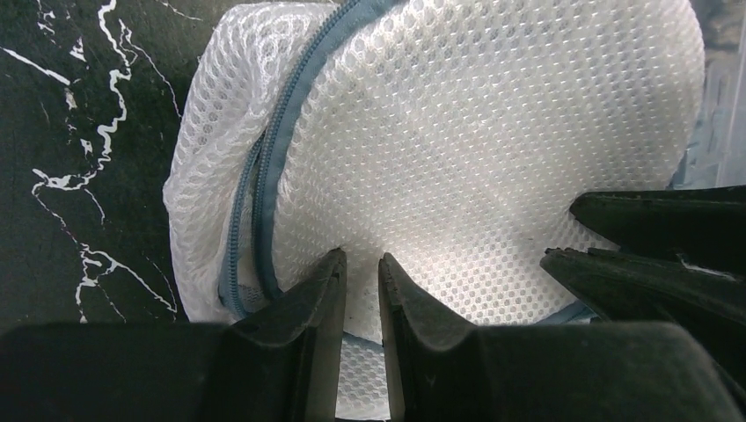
Prompt: How far laterally do the gripper fingers have to travel to be aligned with the bag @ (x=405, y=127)?
Response: 1.4 cm right

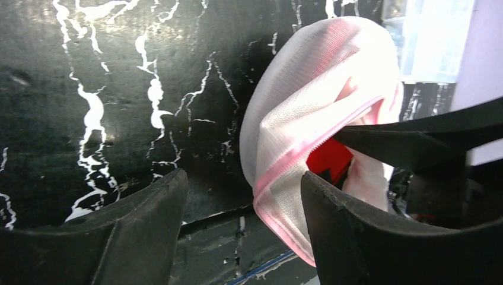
Prompt: How far laterally do the gripper fingers have to travel to be aligned with the laundry bag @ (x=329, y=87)?
Options: 4.5 cm right | 4.5 cm left
Response: 4.5 cm right

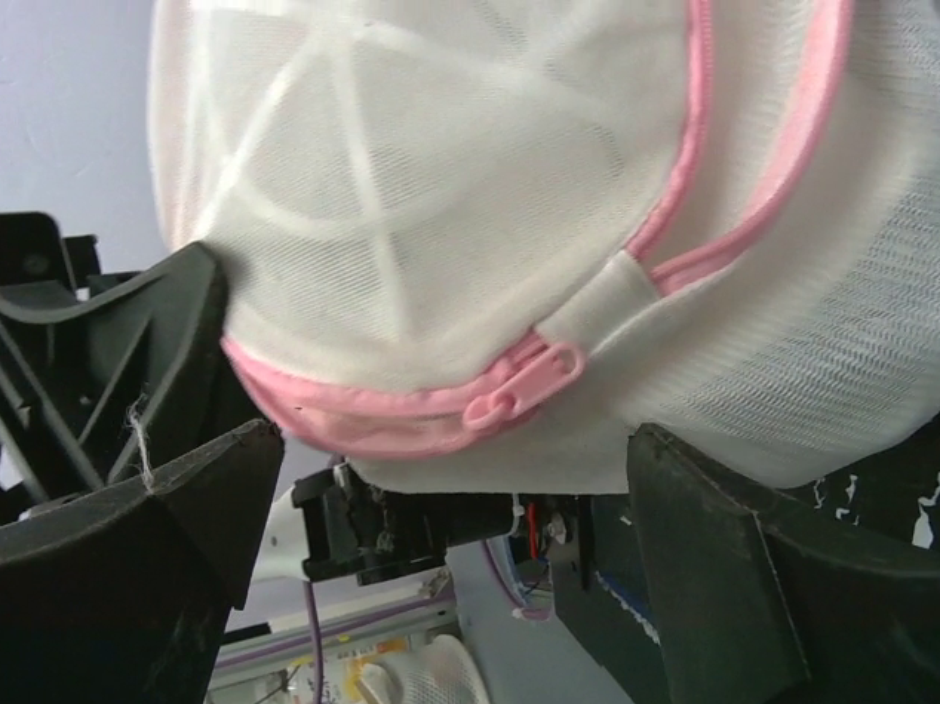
Prompt: How far laterally do the gripper fingers have to travel to be aligned with the bag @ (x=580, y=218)?
Options: 2.7 cm left | 2.7 cm right
Response: 2.7 cm right

